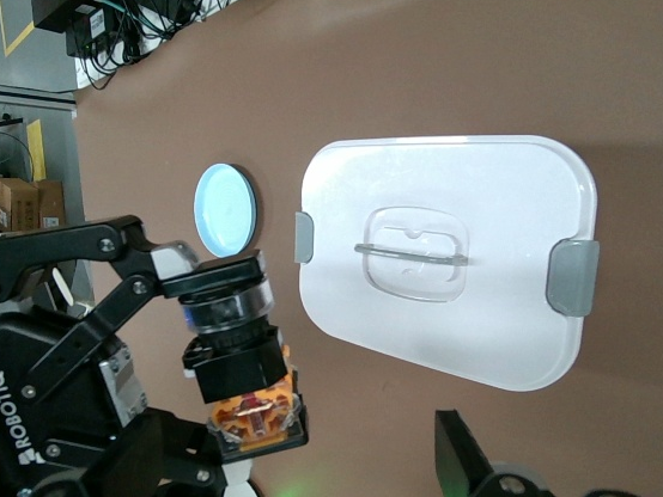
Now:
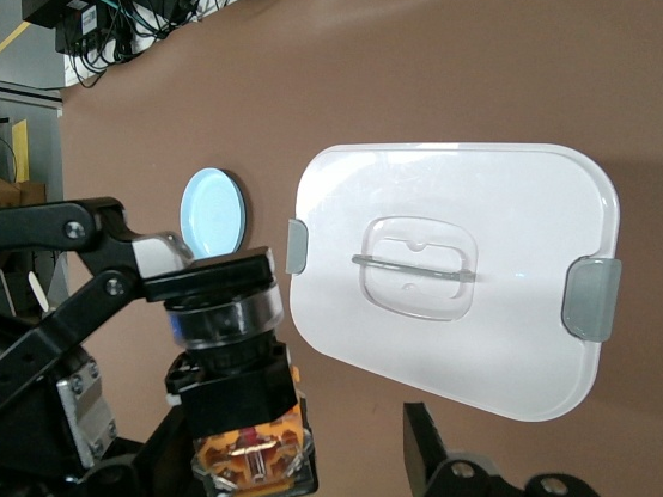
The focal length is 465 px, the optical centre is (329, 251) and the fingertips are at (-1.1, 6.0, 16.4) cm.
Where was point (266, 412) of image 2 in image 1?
[262, 380]
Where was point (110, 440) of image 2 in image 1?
[142, 408]
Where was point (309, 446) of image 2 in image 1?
[298, 407]
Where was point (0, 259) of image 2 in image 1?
[48, 269]
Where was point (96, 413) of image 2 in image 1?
[130, 387]
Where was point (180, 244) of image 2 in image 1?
[189, 250]
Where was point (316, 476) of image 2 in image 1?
[306, 431]
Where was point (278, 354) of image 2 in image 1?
[271, 335]
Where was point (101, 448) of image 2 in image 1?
[135, 414]
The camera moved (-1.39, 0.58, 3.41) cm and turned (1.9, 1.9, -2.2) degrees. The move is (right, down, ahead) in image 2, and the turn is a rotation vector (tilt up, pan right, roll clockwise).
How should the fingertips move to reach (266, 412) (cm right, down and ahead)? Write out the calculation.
Match in image 1: (262, 380)
Lens distortion: small
Without the rotation = (262, 380) rotated by (-1.9, -1.9, 2.2) degrees = (240, 395)
Parallax in x = 240 − 266 = -26 px
Pixels from centre = 240 − 329 = -89 px
Depth = (focal length × move right − pixels from centre × move ahead) / parallax = (465 × (-1.39) − (-89) × 3.41) / (-26) = (-646.35 − (-303.49)) / (-26) = -342.86 / (-26) = 13.2 cm
Right of the camera = (x − centre x) × depth / focal length = (266 − 329) × 13.2 / 465 = -1.8 cm
Down from the camera = (y − centre y) × depth / focal length = (412 − 251) × 13.2 / 465 = 4.6 cm
From the fingertips = (right, down, depth) − fingertips = (-1.8, 4.6, 13.2) − (-1.1, 6.0, 16.4) = (-0.7, -1.4, -3.2) cm
Between the fingers? maybe
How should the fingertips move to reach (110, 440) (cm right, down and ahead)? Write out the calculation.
Match in image 1: (142, 408)
Lens distortion: small
Without the rotation = (142, 408) rotated by (-1.9, -1.9, 2.2) degrees = (115, 420)
Parallax in y = 420 − 440 = -20 px
Pixels from centre = 420 − 251 = 169 px
Depth = (focal length × move down − pixels from centre × move ahead) / parallax = (465 × 0.58 − 169 × 3.41) / (-20) = (269.7 − 576.29) / (-20) = -306.59 / (-20) = 15.3 cm
Right of the camera = (x − centre x) × depth / focal length = (110 − 329) × 15.3 / 465 = -7.2 cm
Down from the camera = (y − centre y) × depth / focal length = (440 − 251) × 15.3 / 465 = 6.2 cm
From the fingertips = (right, down, depth) − fingertips = (-7.2, 6.2, 15.3) − (-1.1, 6.0, 16.4) = (-6.1, 0.2, -1.1) cm
Between the fingers? no
